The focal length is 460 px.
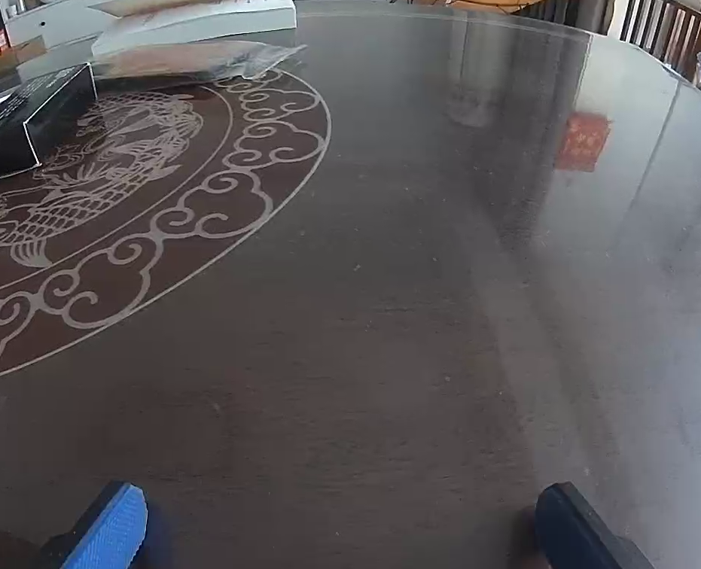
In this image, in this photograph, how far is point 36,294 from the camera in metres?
0.166

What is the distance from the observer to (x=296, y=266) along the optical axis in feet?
0.575

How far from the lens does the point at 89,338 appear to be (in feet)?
0.492

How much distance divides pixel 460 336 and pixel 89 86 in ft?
1.074

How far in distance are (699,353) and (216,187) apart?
22.8 cm

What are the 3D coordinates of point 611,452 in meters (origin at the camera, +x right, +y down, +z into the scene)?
(0.083, 0.049, 0.122)

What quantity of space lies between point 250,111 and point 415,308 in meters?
0.183

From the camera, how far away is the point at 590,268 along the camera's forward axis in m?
0.181

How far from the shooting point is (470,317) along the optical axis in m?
0.159

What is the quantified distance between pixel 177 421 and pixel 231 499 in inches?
1.22

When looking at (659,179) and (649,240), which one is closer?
(649,240)

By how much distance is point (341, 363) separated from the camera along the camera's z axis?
5.71 inches

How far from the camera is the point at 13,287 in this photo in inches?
6.67

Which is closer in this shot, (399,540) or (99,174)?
(399,540)

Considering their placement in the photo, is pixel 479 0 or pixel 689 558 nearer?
pixel 689 558

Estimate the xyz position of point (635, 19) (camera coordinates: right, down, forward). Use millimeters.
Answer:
(1392, -1376, 1705)

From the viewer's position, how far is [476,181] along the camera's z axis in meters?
0.221
